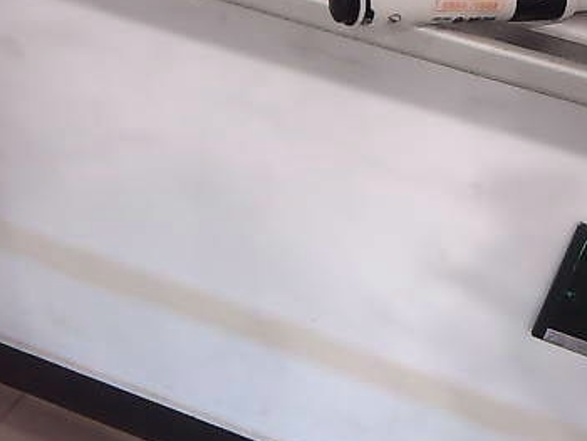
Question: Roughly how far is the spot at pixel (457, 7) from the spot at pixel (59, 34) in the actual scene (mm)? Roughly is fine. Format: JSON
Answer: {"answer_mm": 674}

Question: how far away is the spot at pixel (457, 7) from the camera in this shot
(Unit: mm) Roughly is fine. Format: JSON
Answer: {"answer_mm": 296}

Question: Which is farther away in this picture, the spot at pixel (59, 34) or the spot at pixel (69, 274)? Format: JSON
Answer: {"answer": "spot at pixel (69, 274)"}

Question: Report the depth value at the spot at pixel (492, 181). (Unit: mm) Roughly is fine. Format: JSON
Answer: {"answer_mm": 762}

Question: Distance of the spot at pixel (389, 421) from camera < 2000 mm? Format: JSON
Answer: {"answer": true}

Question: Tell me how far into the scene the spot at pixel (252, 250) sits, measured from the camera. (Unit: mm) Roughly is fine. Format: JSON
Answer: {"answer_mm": 949}

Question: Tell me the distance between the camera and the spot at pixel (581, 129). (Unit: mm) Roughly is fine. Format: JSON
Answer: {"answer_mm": 694}

